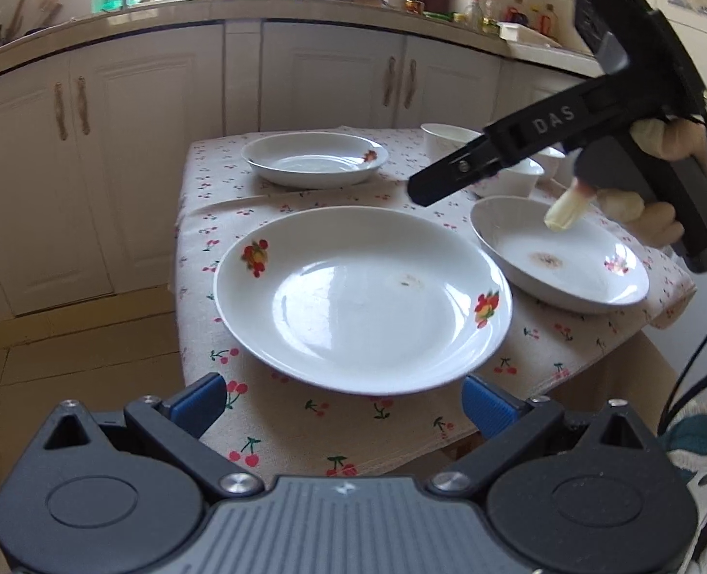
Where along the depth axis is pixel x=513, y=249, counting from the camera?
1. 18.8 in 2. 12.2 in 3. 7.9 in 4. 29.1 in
2. 12.2 in
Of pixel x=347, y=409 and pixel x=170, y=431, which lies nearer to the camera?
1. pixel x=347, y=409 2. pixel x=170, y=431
2. pixel x=170, y=431
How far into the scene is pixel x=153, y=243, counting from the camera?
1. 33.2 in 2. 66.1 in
1. 33.2 in
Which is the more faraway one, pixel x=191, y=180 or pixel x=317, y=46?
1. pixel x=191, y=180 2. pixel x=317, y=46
2. pixel x=317, y=46
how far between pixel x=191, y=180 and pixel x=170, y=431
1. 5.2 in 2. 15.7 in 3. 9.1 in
2. 15.7 in
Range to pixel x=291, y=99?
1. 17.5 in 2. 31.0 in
2. 31.0 in
